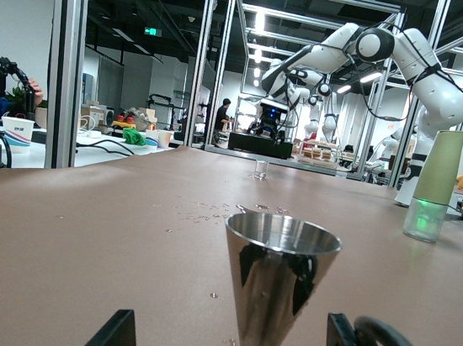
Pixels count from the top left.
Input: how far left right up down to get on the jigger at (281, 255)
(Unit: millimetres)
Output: Right 21 mm / up 49 mm.
